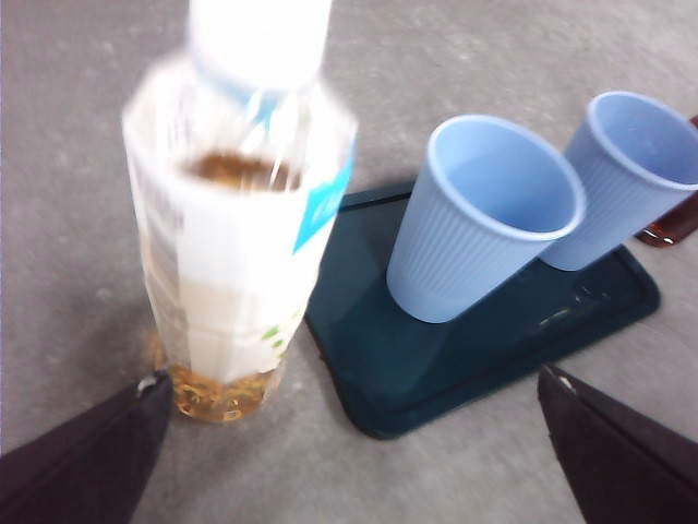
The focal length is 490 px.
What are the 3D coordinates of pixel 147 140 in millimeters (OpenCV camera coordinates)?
(-53, -31, 125)

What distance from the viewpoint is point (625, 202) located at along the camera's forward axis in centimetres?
30.0

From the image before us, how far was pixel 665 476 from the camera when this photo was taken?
0.077 m

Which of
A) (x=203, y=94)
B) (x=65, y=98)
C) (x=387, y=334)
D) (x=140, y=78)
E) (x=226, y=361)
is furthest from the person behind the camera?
(x=140, y=78)

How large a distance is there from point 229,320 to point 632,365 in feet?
0.967

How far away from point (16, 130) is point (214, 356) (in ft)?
0.846

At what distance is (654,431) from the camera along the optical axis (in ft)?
0.285

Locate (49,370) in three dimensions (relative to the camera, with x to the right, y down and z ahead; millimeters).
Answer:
(-157, 55, 253)

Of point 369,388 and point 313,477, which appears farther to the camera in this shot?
point 369,388

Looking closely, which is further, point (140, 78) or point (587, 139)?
point (140, 78)

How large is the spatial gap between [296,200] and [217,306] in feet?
0.174

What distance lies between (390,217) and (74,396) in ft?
0.740

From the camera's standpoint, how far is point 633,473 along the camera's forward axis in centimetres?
8.5

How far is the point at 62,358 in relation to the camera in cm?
25.8

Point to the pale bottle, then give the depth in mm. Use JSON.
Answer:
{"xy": [236, 218], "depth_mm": 128}

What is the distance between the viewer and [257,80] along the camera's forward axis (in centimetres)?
11.3

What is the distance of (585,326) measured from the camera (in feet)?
1.142

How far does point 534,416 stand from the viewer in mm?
301
